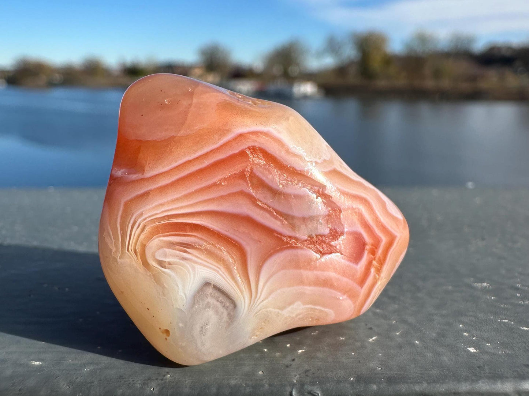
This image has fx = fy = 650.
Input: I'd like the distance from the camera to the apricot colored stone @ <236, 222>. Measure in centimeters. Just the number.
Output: 9.6
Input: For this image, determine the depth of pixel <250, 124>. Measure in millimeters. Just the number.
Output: 99
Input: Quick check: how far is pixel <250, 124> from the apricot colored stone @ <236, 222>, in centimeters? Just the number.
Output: 1.5
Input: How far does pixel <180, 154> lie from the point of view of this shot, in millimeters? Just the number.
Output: 96
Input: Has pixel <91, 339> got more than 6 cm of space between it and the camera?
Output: Yes
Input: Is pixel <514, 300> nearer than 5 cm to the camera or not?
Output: No
